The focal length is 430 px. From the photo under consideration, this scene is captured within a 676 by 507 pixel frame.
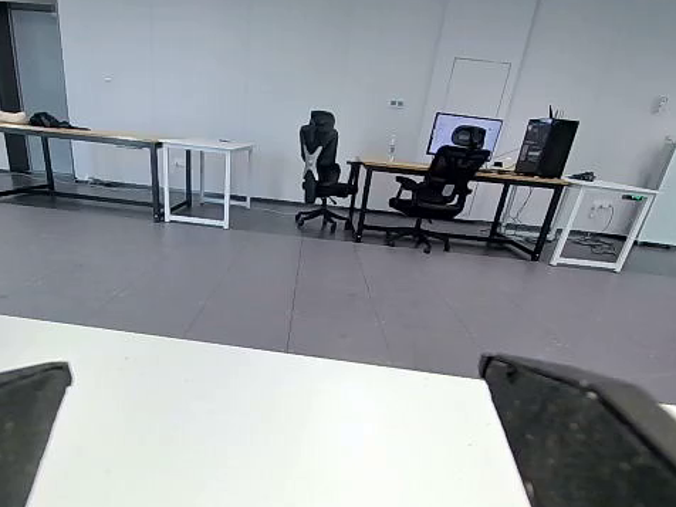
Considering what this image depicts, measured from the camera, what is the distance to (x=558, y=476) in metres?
0.072

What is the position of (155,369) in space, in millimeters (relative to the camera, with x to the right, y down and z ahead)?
(-156, 99, 346)

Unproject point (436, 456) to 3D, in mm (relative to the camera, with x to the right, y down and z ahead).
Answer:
(70, 144, 298)

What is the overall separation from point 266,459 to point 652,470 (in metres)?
0.255

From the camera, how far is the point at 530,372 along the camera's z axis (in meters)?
0.084

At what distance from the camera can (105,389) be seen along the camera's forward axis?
0.312 m

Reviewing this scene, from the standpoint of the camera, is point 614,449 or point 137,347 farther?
point 137,347

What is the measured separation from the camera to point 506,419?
3.51 inches

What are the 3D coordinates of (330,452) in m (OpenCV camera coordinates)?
(-0.005, 0.137, 0.284)

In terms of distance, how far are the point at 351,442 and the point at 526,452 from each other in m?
0.239

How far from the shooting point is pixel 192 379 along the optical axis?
0.339 meters

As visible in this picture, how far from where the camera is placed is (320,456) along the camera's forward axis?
0.279 m

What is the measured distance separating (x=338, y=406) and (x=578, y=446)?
0.926 ft

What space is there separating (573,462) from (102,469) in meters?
0.268

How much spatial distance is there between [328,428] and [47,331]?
0.295 metres

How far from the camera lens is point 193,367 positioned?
0.358 metres

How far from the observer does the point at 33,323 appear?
1.320ft

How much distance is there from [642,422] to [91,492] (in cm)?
27.0

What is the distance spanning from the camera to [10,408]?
0.226ft
